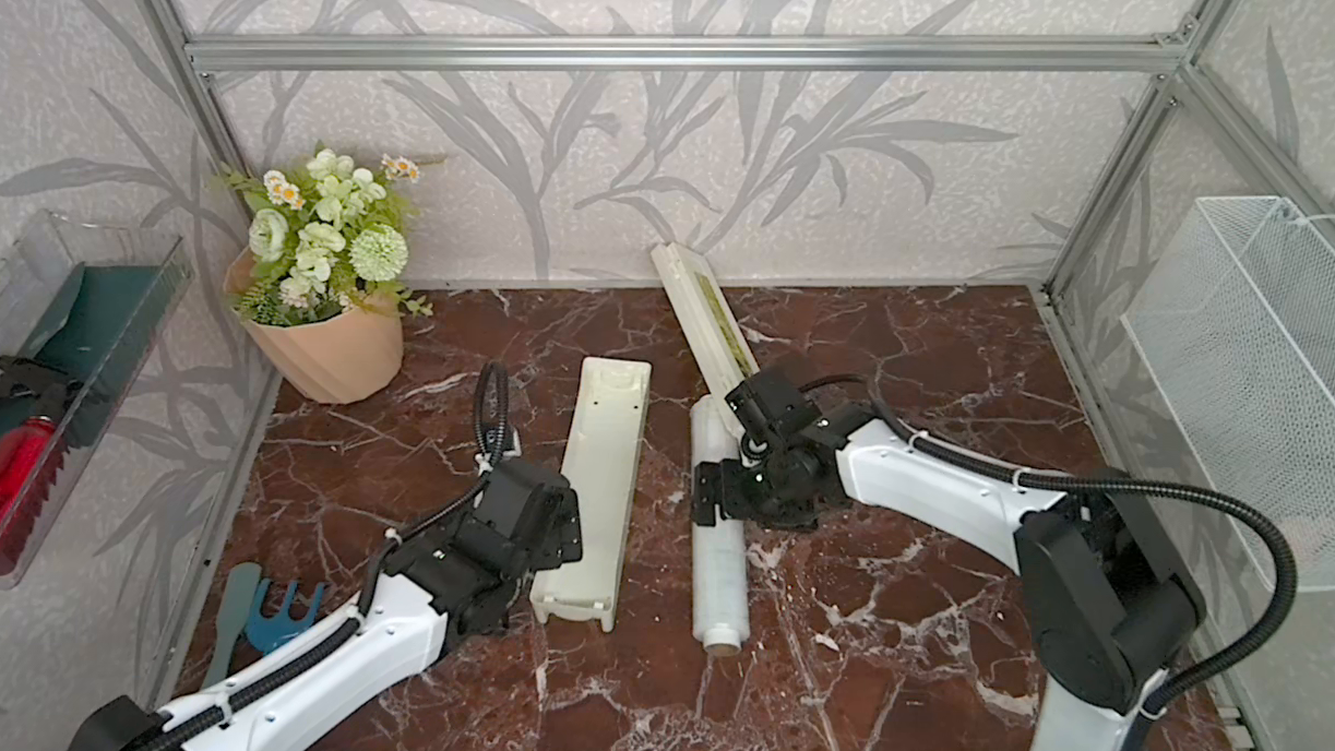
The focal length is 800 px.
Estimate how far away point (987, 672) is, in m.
0.863
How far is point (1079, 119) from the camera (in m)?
1.060
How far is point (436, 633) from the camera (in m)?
0.566
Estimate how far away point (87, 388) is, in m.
0.646
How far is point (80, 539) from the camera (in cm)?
81.8
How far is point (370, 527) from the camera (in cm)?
97.7
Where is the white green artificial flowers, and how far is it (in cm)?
(330, 237), 88.5 cm
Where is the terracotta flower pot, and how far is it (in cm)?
(344, 358), 98.0 cm
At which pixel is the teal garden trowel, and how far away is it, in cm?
(245, 583), 91.6 cm
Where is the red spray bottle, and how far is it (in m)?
(16, 468), 0.612 m
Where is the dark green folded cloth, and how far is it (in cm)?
(56, 380), 67.4 cm
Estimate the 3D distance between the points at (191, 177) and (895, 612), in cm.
100.6
